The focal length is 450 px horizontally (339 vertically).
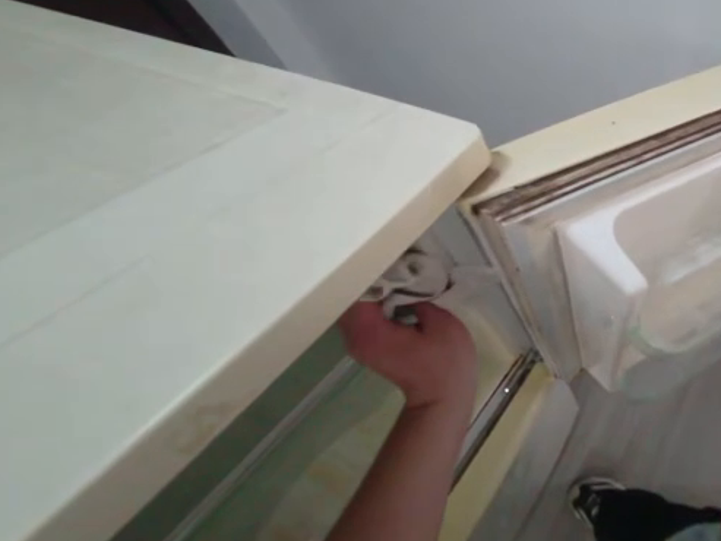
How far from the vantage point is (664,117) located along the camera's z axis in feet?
0.68

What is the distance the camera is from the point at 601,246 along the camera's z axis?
0.756ft

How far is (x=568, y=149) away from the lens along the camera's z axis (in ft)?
0.72

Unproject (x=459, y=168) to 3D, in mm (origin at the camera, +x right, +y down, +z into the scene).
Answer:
(33, -54, 199)

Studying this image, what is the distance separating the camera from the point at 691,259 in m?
0.35

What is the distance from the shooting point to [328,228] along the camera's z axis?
189 mm

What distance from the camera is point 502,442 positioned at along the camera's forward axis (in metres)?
0.71

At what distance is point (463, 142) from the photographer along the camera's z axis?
0.642 feet

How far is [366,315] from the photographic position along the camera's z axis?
0.37 meters

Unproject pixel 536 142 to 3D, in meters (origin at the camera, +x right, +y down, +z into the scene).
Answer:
(0.078, -0.083, 0.225)

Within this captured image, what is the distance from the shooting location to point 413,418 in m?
0.38

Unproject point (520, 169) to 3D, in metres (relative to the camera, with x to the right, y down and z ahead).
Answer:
(0.068, -0.061, 0.222)
